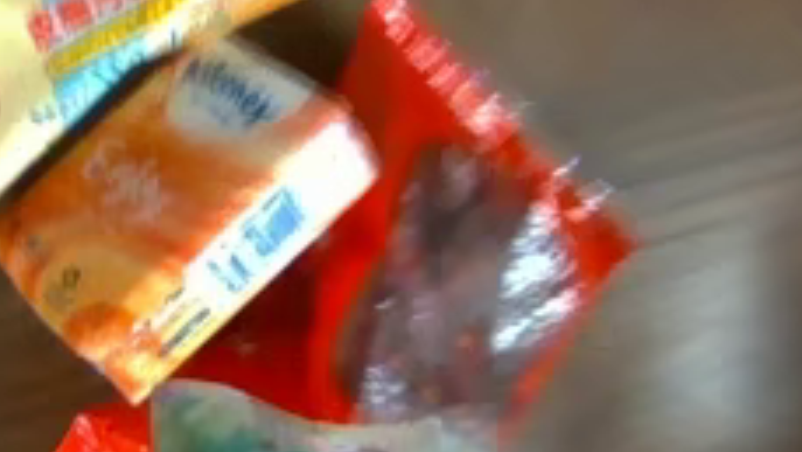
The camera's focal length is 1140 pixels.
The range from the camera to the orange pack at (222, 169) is 24.4 centimetres.
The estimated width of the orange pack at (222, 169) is 7.6 centimetres.
